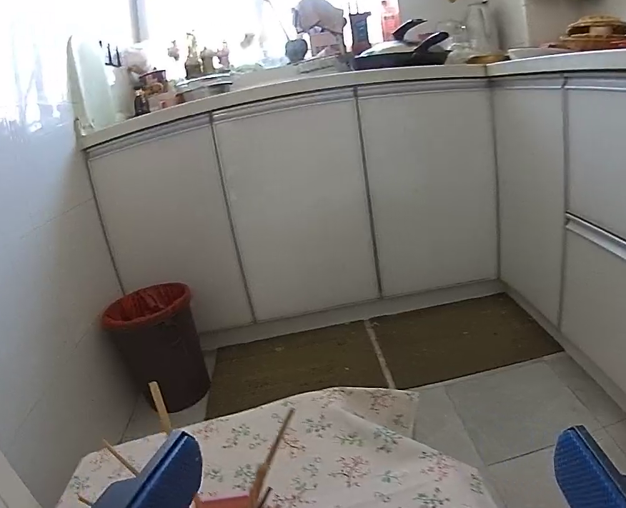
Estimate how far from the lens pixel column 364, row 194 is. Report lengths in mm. 1257
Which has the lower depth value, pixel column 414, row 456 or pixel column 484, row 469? pixel column 414, row 456
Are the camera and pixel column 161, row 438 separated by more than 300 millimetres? Yes
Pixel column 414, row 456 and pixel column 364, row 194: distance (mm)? 856
